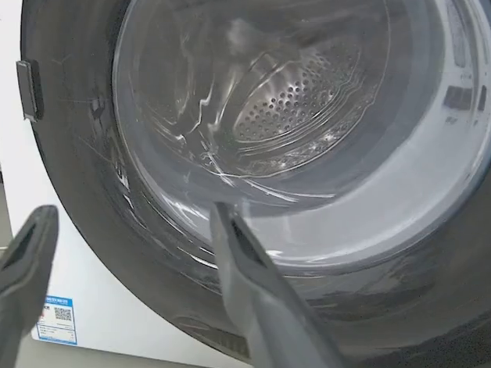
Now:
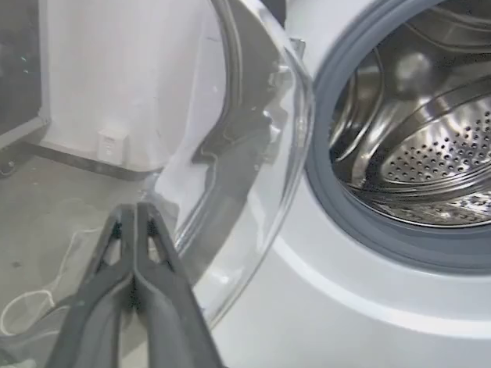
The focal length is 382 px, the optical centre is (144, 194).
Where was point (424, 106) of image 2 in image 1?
[254, 67]
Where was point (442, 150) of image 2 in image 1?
[281, 105]
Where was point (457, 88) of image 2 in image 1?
[281, 45]
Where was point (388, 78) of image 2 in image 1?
[220, 44]
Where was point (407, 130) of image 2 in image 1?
[245, 92]
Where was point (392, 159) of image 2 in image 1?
[240, 121]
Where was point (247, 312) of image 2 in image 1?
[106, 291]
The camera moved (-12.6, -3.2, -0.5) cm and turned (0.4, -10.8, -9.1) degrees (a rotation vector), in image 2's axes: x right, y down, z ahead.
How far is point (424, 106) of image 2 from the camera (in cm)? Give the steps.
Same point in image 1: (254, 67)
Lens distortion: too large to triangulate
Depth by eye ≈ 67.4 cm
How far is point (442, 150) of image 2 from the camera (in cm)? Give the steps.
Same point in image 1: (281, 105)
Lens distortion: too large to triangulate
Depth by eye ≈ 67.1 cm
